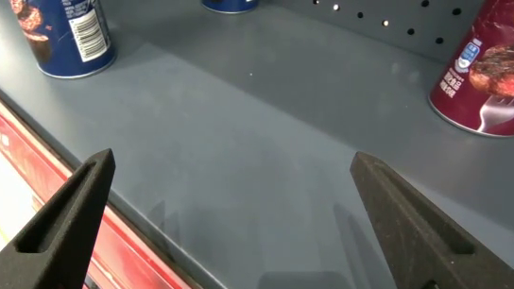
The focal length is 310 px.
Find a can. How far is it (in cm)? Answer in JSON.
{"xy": [64, 25], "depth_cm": 25.4}
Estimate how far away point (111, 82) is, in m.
0.282
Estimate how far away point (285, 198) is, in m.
0.198
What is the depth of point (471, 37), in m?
0.224
